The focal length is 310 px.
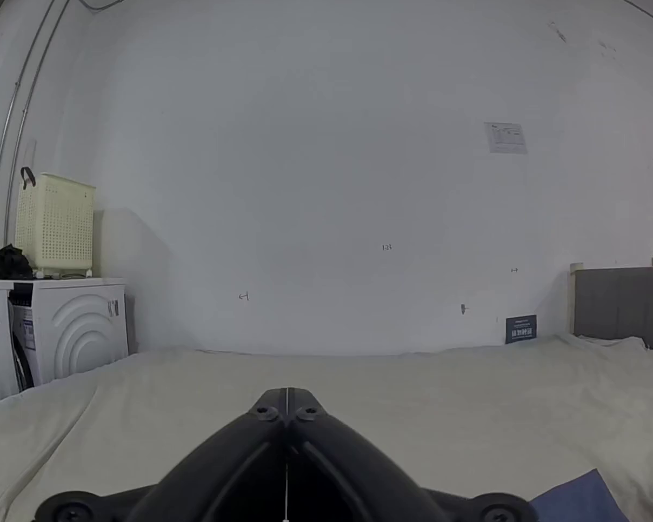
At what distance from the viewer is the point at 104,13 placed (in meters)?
1.070

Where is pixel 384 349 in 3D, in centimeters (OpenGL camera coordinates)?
(19.4, -28.6, -97.2)

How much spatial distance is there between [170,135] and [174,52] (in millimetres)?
442

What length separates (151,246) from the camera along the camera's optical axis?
1033mm

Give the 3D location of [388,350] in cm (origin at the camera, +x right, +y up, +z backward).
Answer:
(20.6, -29.0, -97.1)

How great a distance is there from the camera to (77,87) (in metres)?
1.062

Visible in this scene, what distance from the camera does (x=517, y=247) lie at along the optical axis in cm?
94.5

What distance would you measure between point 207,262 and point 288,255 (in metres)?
0.293

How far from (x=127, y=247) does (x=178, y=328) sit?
15.38 inches

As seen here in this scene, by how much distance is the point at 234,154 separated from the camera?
1.014 metres

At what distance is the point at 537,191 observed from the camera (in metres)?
0.940

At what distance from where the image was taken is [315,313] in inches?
38.89

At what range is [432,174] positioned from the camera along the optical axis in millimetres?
967

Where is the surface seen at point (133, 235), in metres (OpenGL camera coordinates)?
(-0.749, 0.098, -1.039)

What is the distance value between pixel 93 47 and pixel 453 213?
6.387 feet

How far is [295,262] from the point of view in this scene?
994 millimetres

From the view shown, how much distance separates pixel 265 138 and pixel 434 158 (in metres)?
0.585

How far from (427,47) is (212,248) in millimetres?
1125
